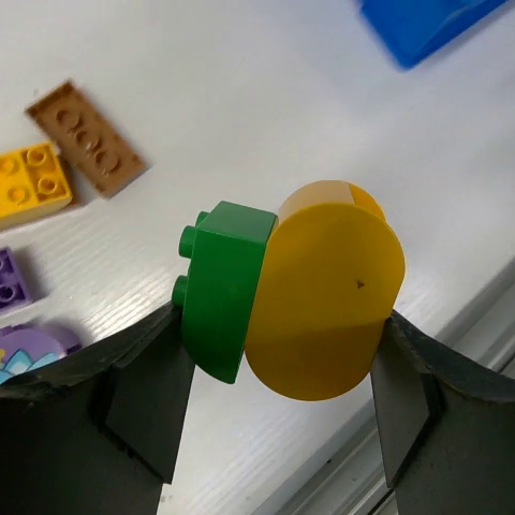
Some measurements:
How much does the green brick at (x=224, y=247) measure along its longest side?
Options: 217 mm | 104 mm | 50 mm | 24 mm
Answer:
50 mm
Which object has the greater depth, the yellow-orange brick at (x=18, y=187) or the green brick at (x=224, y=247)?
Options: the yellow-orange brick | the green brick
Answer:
the yellow-orange brick
